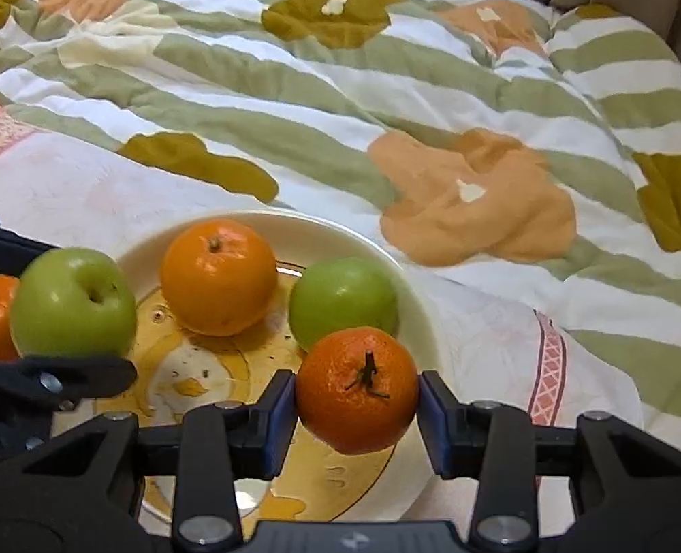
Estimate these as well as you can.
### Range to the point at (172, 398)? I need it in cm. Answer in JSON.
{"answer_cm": 24.3}

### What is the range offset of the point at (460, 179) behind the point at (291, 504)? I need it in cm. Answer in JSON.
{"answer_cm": 40.5}

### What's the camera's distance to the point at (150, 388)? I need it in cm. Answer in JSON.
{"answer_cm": 24.6}

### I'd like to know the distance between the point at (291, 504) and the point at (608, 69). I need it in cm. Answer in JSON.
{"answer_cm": 90.9}

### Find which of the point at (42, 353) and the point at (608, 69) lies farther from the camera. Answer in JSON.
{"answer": "point at (608, 69)"}

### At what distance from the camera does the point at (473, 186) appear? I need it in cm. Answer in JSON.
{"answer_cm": 60.9}

